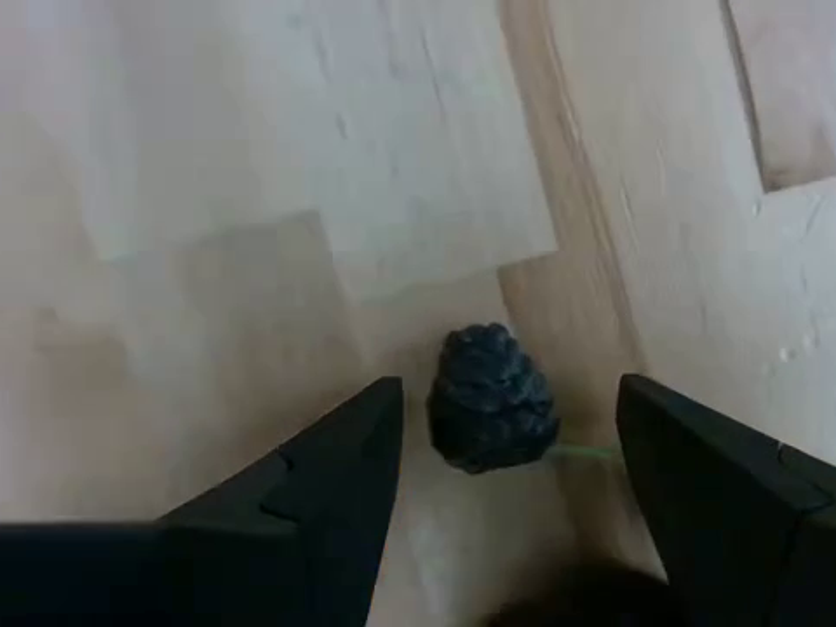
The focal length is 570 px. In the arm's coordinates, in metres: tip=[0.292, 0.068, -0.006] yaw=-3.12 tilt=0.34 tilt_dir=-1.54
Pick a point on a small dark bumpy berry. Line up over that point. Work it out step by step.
Small dark bumpy berry: at (493, 401)
Spot straight below the gripper: (523, 407)
Error right in the picture ≈ -0.006 m
Error up in the picture ≈ 0.003 m
Picture right, in the arm's axes = (cos(yaw), sin(yaw)) = (cos(-3.12), sin(-3.12)) = (-1.000, -0.022)
Picture up, in the arm's axes = (-sin(yaw), cos(yaw)) = (0.022, -1.000)
Move = error right × picture right + error up × picture up = -0.006 × (-1.000, -0.022) + 0.003 × (0.022, -1.000) = (0.006, -0.003) m
Goal = tip + move = (0.292, 0.068) + (0.006, -0.003) = (0.298, 0.065) m
Length of the move = √(0.006² + (-0.003)²) = 0.007 m
Lined up already (within 0.02 m)? 0.007 < 0.02, so yes
